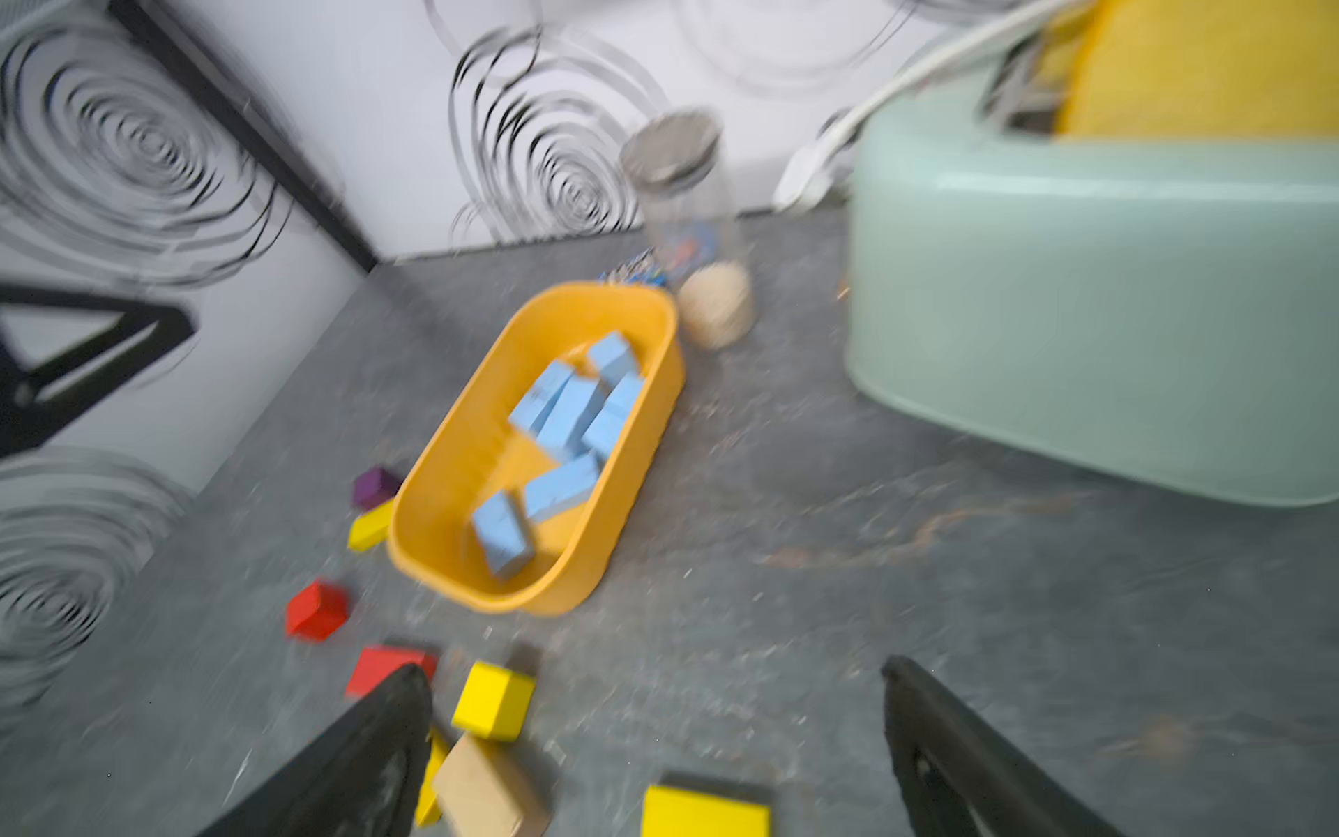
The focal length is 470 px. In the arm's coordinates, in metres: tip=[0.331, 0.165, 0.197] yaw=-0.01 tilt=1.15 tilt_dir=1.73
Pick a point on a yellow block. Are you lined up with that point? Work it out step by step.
Yellow block: at (667, 800)
Going straight down, the gripper lands at: (784, 754)
Error right in the picture ≈ -0.058 m
Error up in the picture ≈ -0.018 m
Picture right, in the arm's axes = (cos(yaw), sin(yaw)) = (cos(-0.01), sin(-0.01)) = (1.000, -0.010)
Picture up, in the arm's axes = (-sin(yaw), cos(yaw)) = (0.010, 1.000)
Move = error right × picture right + error up × picture up = -0.058 × (1.000, -0.010) + (-0.018) × (0.010, 1.000) = (-0.058, -0.017) m
Goal = tip + move = (0.331, 0.165) + (-0.058, -0.017) = (0.273, 0.148) m
Distance to move = √((-0.058)² + (-0.017)²) = 0.060 m
Lined up (within 0.02 m)? 0.060 ≥ 0.02, so no
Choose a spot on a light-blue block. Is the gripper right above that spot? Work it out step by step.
Light-blue block: at (579, 405)
Going straight down, the gripper lands at: (784, 754)
Error right in the picture ≈ -0.122 m
Error up in the picture ≈ 0.215 m
Picture right, in the arm's axes = (cos(yaw), sin(yaw)) = (cos(-0.01), sin(-0.01)) = (1.000, -0.010)
Picture up, in the arm's axes = (-sin(yaw), cos(yaw)) = (0.010, 1.000)
Move = error right × picture right + error up × picture up = -0.122 × (1.000, -0.010) + 0.215 × (0.010, 1.000) = (-0.120, 0.216) m
Goal = tip + move = (0.331, 0.165) + (-0.120, 0.216) = (0.211, 0.381) m
Distance to move = √((-0.120)² + 0.216²) = 0.247 m
Lined up (within 0.02 m)? 0.247 ≥ 0.02, so no
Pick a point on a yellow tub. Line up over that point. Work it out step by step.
Yellow tub: at (481, 457)
Going straight down, the gripper lands at: (784, 754)
Error right in the picture ≈ -0.220 m
Error up in the picture ≈ 0.198 m
Picture right, in the arm's axes = (cos(yaw), sin(yaw)) = (cos(-0.01), sin(-0.01)) = (1.000, -0.010)
Picture up, in the arm's axes = (-sin(yaw), cos(yaw)) = (0.010, 1.000)
Move = error right × picture right + error up × picture up = -0.220 × (1.000, -0.010) + 0.198 × (0.010, 1.000) = (-0.218, 0.200) m
Goal = tip + move = (0.331, 0.165) + (-0.218, 0.200) = (0.113, 0.365) m
Distance to move = √((-0.218)² + 0.200²) = 0.296 m
Lined up before moving (within 0.02 m)? 0.296 ≥ 0.02, so no
